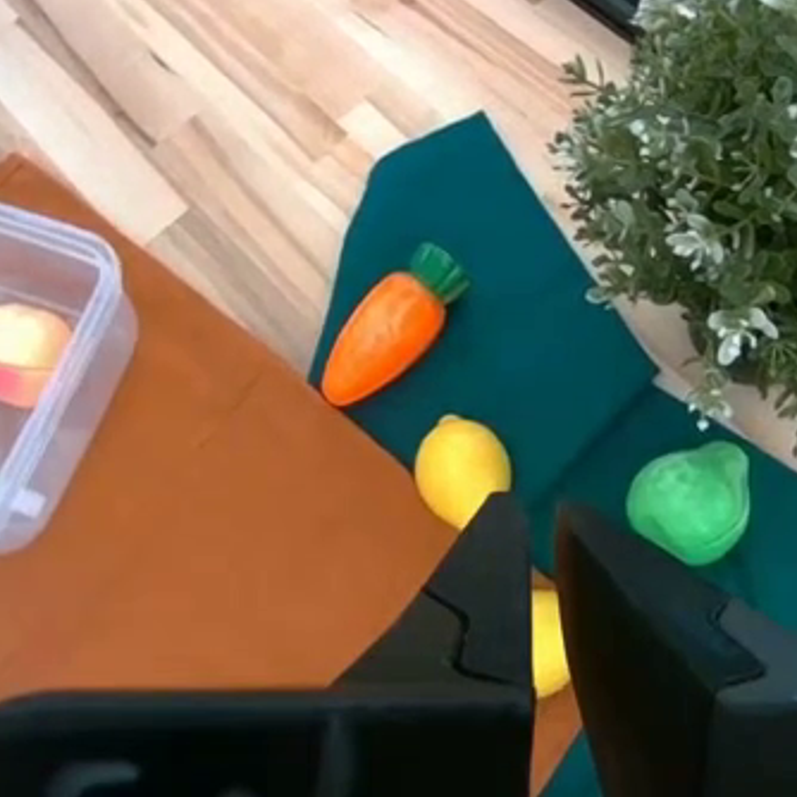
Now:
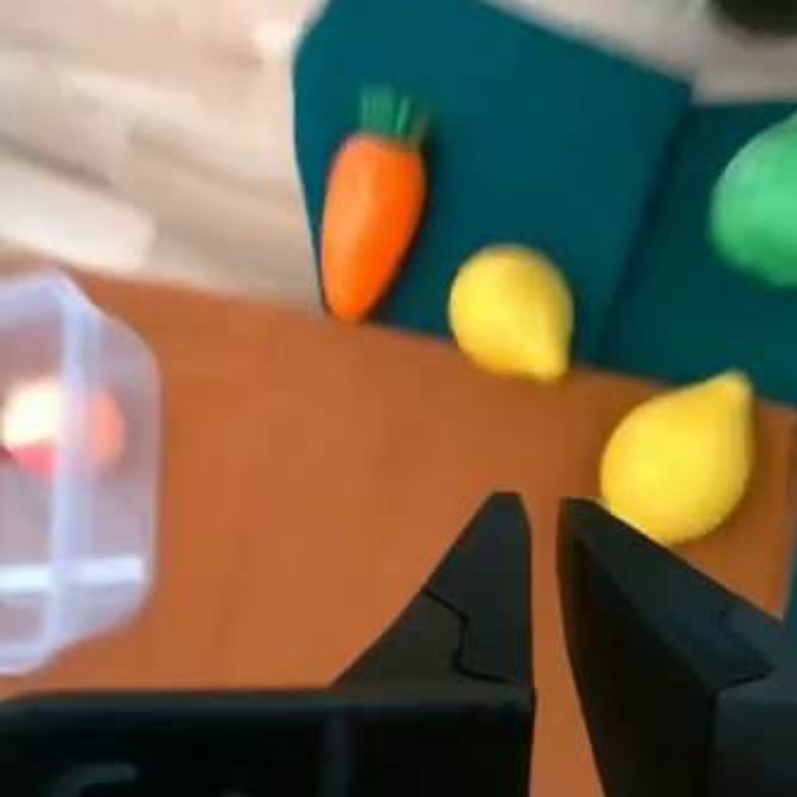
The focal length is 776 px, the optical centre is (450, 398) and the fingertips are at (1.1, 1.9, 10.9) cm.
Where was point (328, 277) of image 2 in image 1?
[331, 363]
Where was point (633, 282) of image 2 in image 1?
[555, 495]
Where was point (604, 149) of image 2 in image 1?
[580, 386]
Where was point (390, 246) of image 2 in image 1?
[391, 369]
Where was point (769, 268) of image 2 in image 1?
[660, 544]
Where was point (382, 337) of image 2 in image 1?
[350, 429]
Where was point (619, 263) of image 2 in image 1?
[551, 479]
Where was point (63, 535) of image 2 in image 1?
[15, 470]
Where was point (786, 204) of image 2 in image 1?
[685, 511]
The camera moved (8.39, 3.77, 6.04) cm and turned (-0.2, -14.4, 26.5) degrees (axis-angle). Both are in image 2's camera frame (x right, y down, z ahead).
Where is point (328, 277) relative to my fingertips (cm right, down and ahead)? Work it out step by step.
Same point in image 1: (331, 363)
Lens distortion: small
Without the rotation = (331, 363) rotated by (0.2, 14.4, -26.5) degrees = (517, 373)
Shift in x = 517 - 328 = 189 px
Pixels from centre = 517 - 450 = 67 px
Depth = (focal length · move right - pixels from centre · move ahead) / shift = (776 · 8.39 - 67 · 6.04) / 189 = (6510.64 - 404.68) / 189 = 6105.96 / 189 = 32.3 cm
Right of the camera = (x - centre x) · depth / focal length = (328 - 450) · 32.3 / 776 = -5.1 cm
Down from the camera = (y - centre y) · depth / focal length = (277 - 398) · 32.3 / 776 = -5.0 cm
Offset = (right, down, depth) - fingertips = (-5.1, -5.0, 32.3) - (1.1, 1.9, 10.9) = (-6.2, -6.9, 21.4) cm
Between the fingers? no
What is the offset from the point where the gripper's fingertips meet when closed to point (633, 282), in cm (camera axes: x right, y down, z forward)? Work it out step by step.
Same point in image 1: (555, 495)
Lens distortion: small
Without the rotation = (555, 495) rotated by (0.2, 14.4, -26.5) degrees = (793, 391)
Shift in x = 793 - 633 = 160 px
Pixels from centre = 793 - 450 = 343 px
Depth = (focal length · move right - pixels from centre · move ahead) / shift = (776 · 8.39 - 343 · 6.04) / 160 = (6510.64 - 2071.72) / 160 = 4438.92 / 160 = 27.7 cm
Right of the camera = (x - centre x) · depth / focal length = (633 - 450) · 27.7 / 776 = 6.5 cm
Down from the camera = (y - centre y) · depth / focal length = (282 - 398) · 27.7 / 776 = -4.1 cm
Offset = (right, down, depth) - fingertips = (6.5, -4.1, 27.7) - (1.1, 1.9, 10.9) = (5.4, -6.0, 16.8) cm
Between the fingers? no
